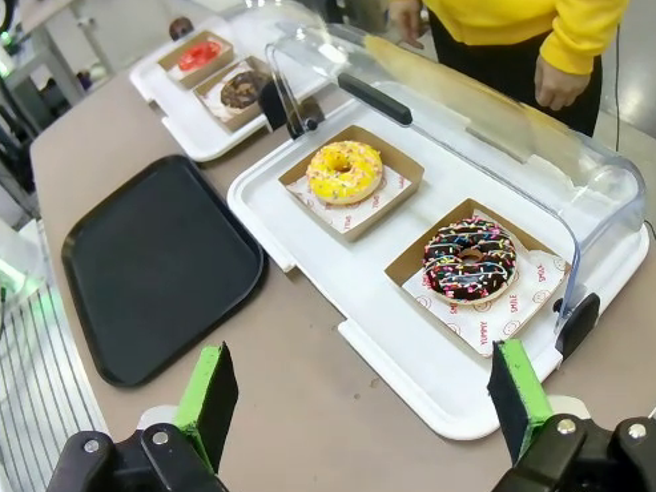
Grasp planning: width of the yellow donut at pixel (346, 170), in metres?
0.091 m, roughly.
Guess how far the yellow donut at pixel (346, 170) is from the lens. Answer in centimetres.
About 58.5 cm from the camera.
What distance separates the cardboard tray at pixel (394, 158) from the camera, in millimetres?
The cardboard tray at pixel (394, 158) sits about 597 mm away.
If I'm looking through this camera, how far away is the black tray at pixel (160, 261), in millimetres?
Roughly 598 mm.
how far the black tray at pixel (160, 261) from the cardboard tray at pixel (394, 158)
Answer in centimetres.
It's about 33.8 cm.
